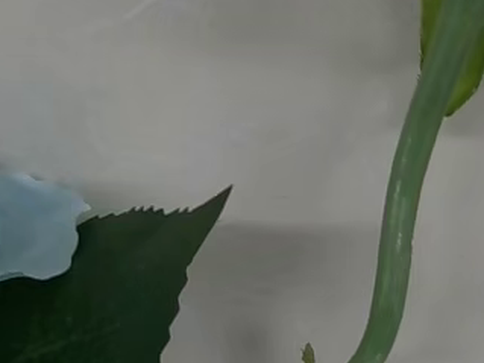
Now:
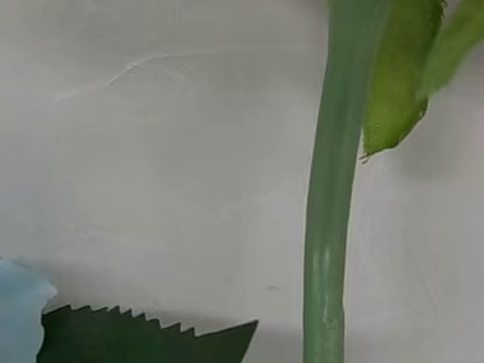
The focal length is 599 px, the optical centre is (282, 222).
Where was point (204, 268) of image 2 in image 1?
[217, 178]
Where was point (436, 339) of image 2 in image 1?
[428, 236]
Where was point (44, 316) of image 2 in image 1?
[79, 226]
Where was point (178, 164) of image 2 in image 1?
[190, 84]
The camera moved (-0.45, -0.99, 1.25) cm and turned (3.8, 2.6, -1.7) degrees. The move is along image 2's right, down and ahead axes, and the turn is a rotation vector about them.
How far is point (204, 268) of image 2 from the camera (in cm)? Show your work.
Same point in image 1: (217, 178)
Lens distortion: small
Without the rotation = (217, 178) rotated by (-3.8, -2.6, 1.7) degrees = (190, 215)
Parallax in y = 215 - 268 = -53 px
Pixels from centre = 215 - 222 = -7 px
Depth = (focal length * move down - pixels from centre * move ahead) / parallax = (599 * (-0.99) - (-7) * 1.25) / (-53) = (-593.01 - (-8.75)) / (-53) = -584.26 / (-53) = 11.0 cm
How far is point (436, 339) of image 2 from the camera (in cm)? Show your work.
Same point in image 1: (428, 236)
Lens distortion: small
Without the rotation = (428, 236) rotated by (-3.8, -2.6, 1.7) degrees = (399, 279)
Parallax in y = 279 - 339 = -60 px
Pixels from centre = 279 - 222 = 57 px
Depth = (focal length * move down - pixels from centre * move ahead) / parallax = (599 * (-0.99) - 57 * 1.25) / (-60) = (-593.01 - 71.25) / (-60) = -664.26 / (-60) = 11.1 cm
